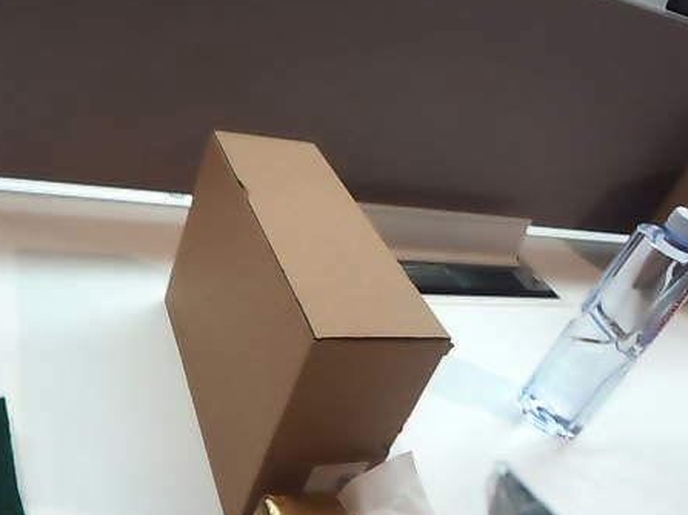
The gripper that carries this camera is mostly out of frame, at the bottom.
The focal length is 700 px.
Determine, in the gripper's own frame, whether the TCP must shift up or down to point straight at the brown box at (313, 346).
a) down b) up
a)
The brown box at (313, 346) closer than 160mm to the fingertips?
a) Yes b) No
b)
